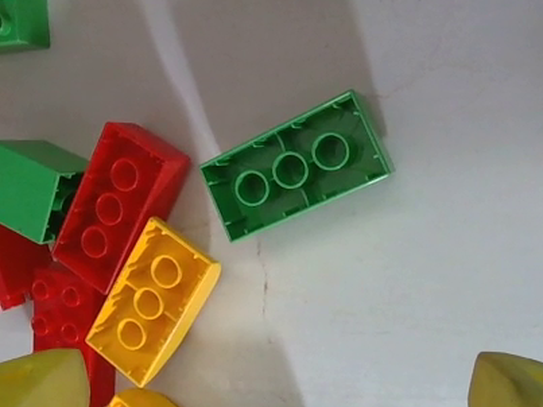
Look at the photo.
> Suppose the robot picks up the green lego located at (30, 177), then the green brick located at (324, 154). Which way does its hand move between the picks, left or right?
right
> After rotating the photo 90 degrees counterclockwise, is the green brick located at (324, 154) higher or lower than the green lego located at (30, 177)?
higher
